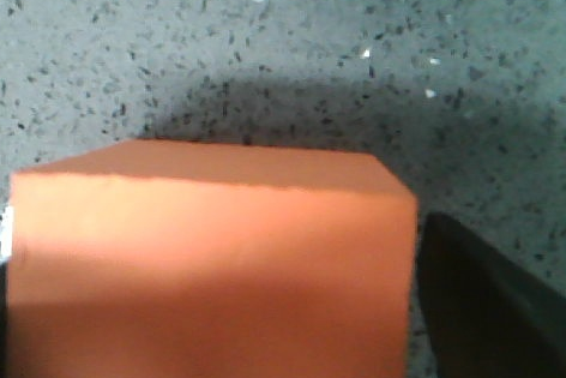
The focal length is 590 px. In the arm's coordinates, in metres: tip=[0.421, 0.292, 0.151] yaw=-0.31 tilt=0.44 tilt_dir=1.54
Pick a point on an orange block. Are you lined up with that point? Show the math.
Orange block: at (208, 274)
Spot straight below the gripper: (260, 264)
Error right in the image ~ -0.003 m
Error up in the image ~ 0.005 m
Image right, in the arm's axes = (cos(yaw), sin(yaw)) = (cos(-0.31), sin(-0.31)) = (0.952, -0.305)
Image up, in the arm's axes = (-sin(yaw), cos(yaw)) = (0.305, 0.952)
Move = error right * image right + error up * image up = -0.003 * (0.952, -0.305) + 0.005 * (0.305, 0.952) = (-0.001, 0.006) m
Goal = tip + move = (0.421, 0.292) + (-0.001, 0.006) = (0.420, 0.298) m
Distance to move = sqrt((-0.001)**2 + 0.006**2) = 0.006 m
Lined up (within 0.02 m)? 0.006 < 0.02, so yes
